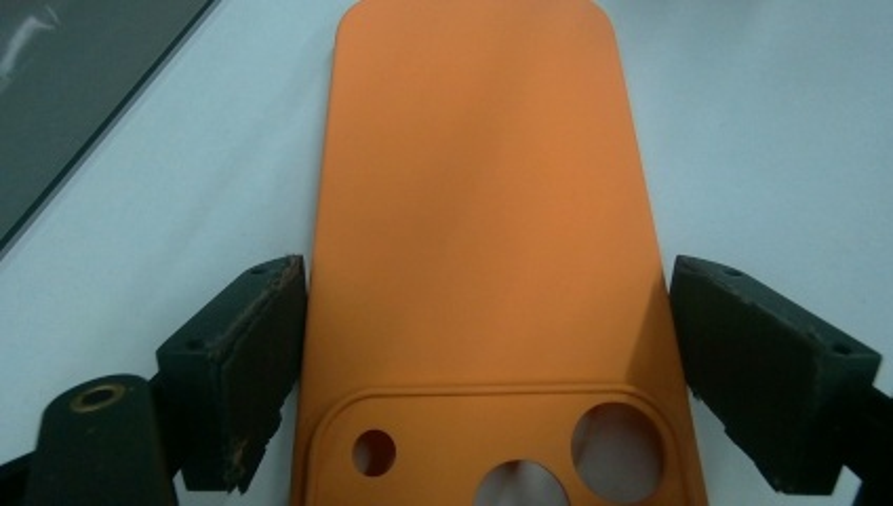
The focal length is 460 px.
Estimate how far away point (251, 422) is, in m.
0.066
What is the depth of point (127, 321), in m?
0.104
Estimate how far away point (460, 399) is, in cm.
7.7
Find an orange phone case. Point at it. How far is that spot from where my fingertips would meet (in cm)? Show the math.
Where the fingertips would meet: at (485, 283), depth ~ 11.4 cm
Orange phone case: at (491, 323), depth ~ 8.3 cm
Forward = object depth - fingertip depth = 8.3 - 11.4 = -3.1 cm
Right of the fingertips ~ -0.1 cm
Down from the fingertips ~ 0.5 cm
Distance = sqrt(forward**2 + right**2 + down**2) = sqrt((-3.1)**2 + (-0.1)**2 + 0.5**2) = 3.1 cm
